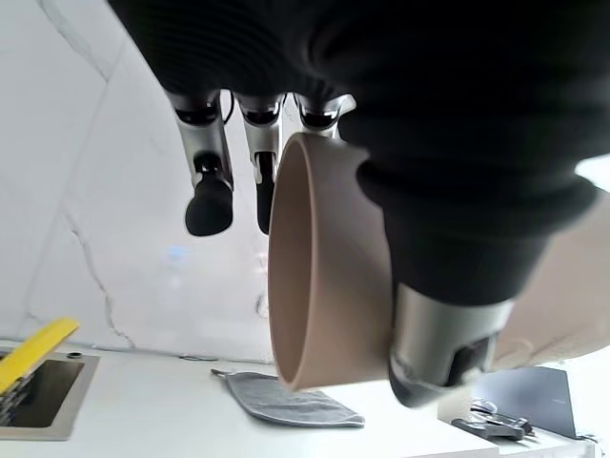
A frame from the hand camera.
depth at the spot at pixel <335, 414> = 21 inches
depth reading for the spot at pixel <326, 437> = 17 inches
relative depth the spot at pixel <79, 356> wrt the spot at pixel <548, 309> = 20 inches
